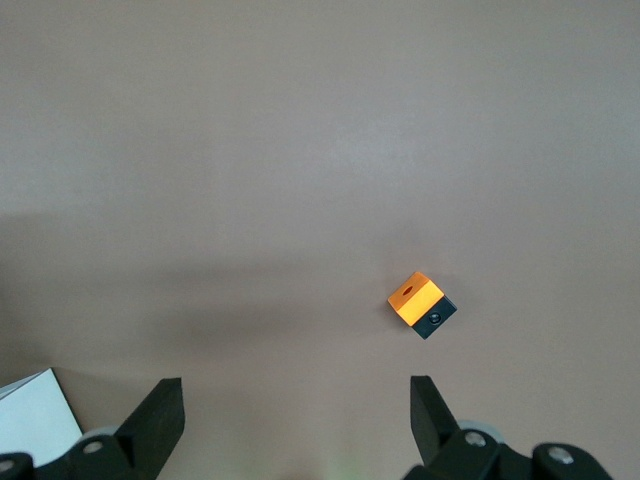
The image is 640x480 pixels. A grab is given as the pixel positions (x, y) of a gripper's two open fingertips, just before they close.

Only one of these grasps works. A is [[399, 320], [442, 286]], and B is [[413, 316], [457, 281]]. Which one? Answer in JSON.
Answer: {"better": "A", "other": "finger_hits_object"}

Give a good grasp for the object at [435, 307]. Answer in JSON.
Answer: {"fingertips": [[401, 324], [442, 285]]}

